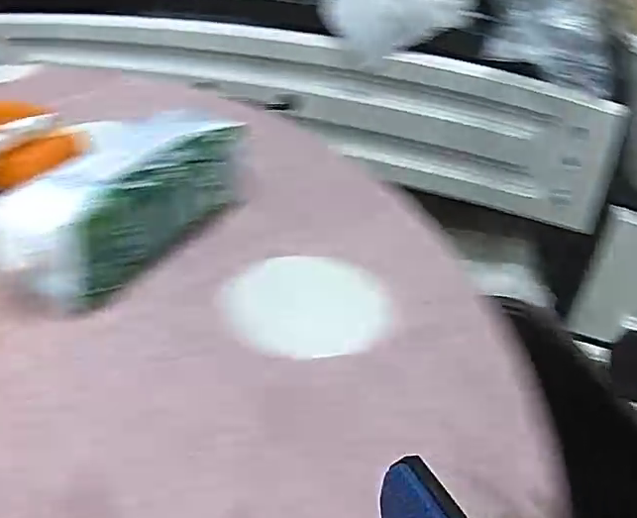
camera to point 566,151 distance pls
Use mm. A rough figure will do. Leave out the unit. 589
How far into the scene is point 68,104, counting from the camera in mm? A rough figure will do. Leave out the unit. 425
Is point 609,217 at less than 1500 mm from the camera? Yes
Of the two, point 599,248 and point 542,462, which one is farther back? point 599,248
